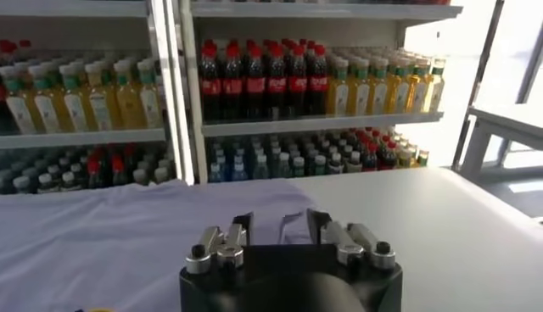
camera range to the spot at (61,264) ... 26.9 centimeters
closest to lens, the spot at (153,283) or the shirt at (128,237) ... the spot at (153,283)
the spot at (522,147) depth (from camera) ... 205.4 centimeters
real distance the shirt at (128,237) to the spot at (211,30) ... 100.9 centimeters
the spot at (211,30) z distance from camera ... 111.3 centimeters
the spot at (85,137) observed depth ... 84.2 centimeters
